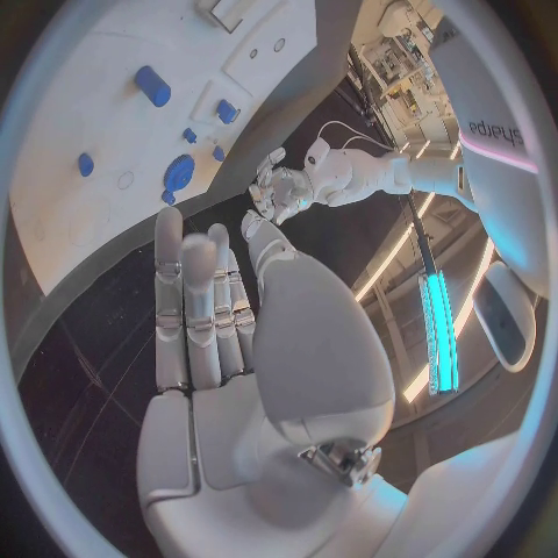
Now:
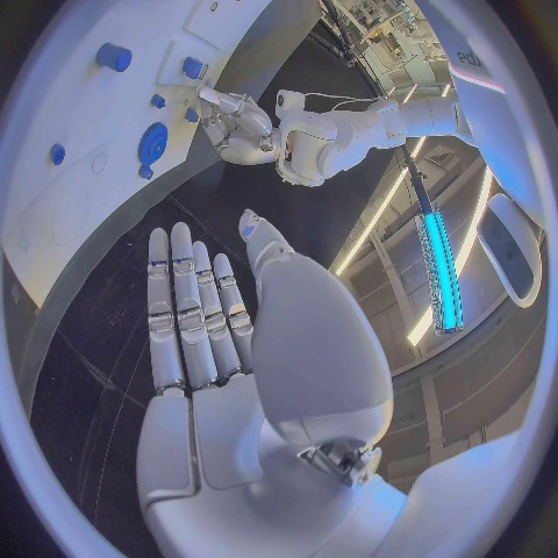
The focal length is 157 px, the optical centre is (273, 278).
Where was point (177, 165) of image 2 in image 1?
[198, 195]
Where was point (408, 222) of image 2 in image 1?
[411, 277]
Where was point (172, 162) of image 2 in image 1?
[194, 192]
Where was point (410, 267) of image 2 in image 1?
[411, 322]
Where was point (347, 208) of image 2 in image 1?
[353, 259]
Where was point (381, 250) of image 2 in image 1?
[384, 302]
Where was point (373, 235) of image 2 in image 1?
[377, 286]
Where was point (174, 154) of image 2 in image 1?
[198, 185]
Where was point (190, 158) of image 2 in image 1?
[210, 191]
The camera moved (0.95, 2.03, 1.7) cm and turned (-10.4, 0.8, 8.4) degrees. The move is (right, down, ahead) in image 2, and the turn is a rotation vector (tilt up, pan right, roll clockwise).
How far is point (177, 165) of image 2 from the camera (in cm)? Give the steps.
Same point in image 1: (198, 195)
Lens distortion: too large to triangulate
Depth ≈ 31.6 cm
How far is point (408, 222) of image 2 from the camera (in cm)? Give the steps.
Same point in image 1: (411, 277)
Lens distortion: too large to triangulate
Depth ≈ 217.3 cm
